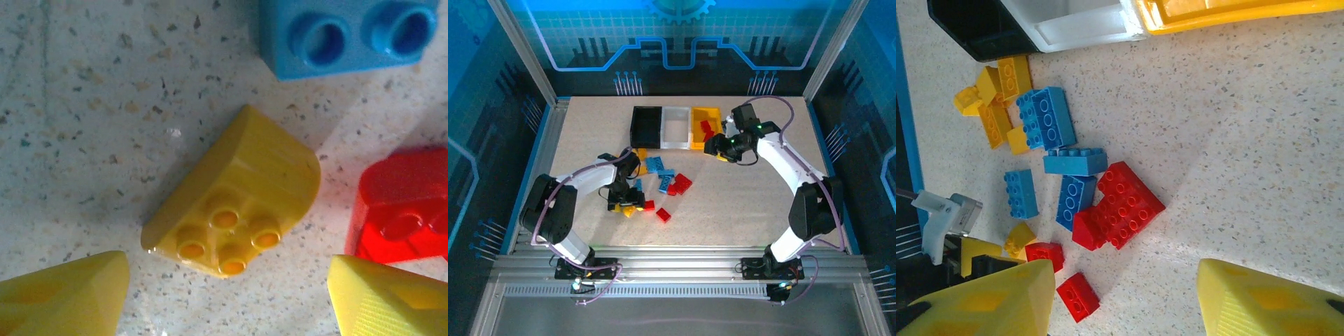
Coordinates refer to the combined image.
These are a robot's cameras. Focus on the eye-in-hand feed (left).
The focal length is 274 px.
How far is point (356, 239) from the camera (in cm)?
8.8
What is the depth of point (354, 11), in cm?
4.9
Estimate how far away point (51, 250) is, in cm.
11.0
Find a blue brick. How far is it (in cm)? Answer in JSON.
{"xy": [350, 35], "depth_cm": 4.9}
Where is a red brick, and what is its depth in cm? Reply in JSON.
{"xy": [406, 217], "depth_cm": 8.3}
